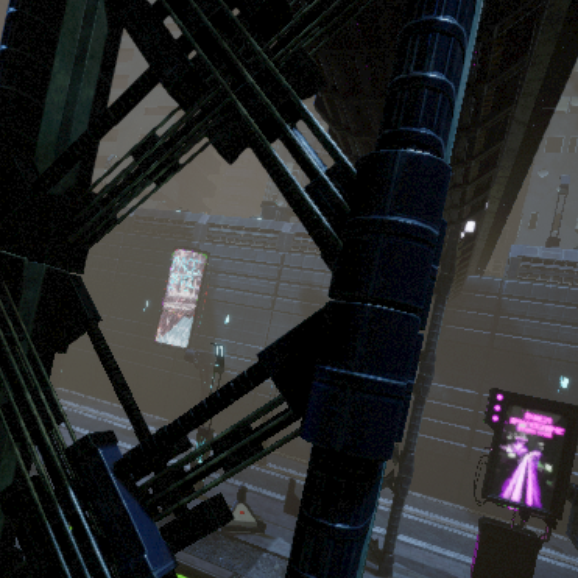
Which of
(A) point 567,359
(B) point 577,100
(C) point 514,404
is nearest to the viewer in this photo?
(C) point 514,404

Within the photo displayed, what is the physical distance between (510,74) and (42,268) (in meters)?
7.50

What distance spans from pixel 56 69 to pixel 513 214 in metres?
48.0

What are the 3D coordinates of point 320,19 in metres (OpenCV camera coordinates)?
(0.17, -1.70, 3.45)

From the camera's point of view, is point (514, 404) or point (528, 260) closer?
point (514, 404)

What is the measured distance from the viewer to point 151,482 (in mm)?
3170

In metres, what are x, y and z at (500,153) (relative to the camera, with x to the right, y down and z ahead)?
(4.84, -3.08, 12.99)

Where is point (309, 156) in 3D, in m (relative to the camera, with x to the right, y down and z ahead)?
(0.08, -0.60, 2.44)

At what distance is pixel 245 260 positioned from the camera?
32.0 m

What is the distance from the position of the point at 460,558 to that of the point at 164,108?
163ft

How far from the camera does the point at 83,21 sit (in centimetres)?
375

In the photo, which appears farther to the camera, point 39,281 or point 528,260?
point 528,260

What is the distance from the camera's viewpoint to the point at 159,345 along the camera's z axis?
31.0 meters

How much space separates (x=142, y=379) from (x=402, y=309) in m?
32.6

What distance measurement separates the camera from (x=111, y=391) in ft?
108

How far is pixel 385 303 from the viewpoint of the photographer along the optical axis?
2.26m

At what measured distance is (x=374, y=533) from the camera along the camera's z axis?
18.2m

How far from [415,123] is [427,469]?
2777 cm

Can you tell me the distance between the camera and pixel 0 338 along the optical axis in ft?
9.06

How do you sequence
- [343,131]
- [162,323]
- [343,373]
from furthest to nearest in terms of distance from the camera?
[162,323]
[343,131]
[343,373]

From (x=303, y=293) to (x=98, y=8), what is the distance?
88.6ft

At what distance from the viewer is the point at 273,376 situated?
2336mm
